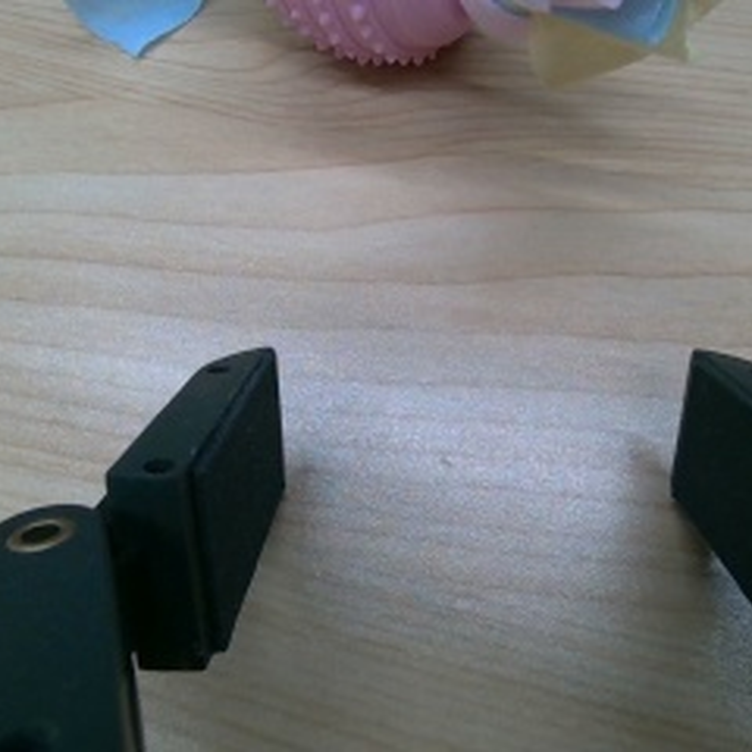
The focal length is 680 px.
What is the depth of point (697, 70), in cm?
15.4
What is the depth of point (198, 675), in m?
0.093
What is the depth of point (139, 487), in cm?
6.2
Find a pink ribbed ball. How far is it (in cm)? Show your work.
Pixel: (377, 32)
Opposite edges: (299, 32), (465, 32)
Apparent span = 465 - 299 = 166 px
Real span ≈ 3.5 cm
Distance = focal length × real span / apparent span = 680 × 3.5 / 166 = 14.3 cm
